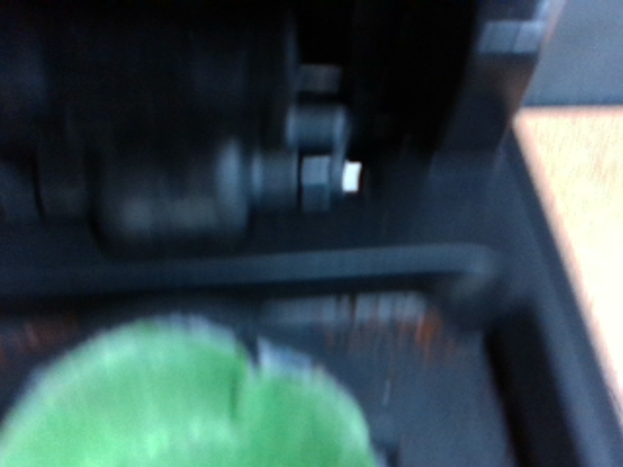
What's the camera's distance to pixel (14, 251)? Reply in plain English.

Looking through the camera, pixel (14, 251) is about 0.084 m away.

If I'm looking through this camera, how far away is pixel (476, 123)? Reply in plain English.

Along the camera's viewing axis, pixel (476, 123) is 0.093 m out.

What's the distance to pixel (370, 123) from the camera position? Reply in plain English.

The distance between the lens and pixel (370, 123) is 0.107 m.

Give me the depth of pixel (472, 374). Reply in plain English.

Pixel (472, 374) lies at roughly 0.092 m from the camera.

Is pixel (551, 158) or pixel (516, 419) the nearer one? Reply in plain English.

Of pixel (551, 158) and pixel (516, 419), nearest the camera position is pixel (516, 419).

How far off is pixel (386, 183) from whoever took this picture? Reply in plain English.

From the lens, pixel (386, 183) is about 0.097 m away.

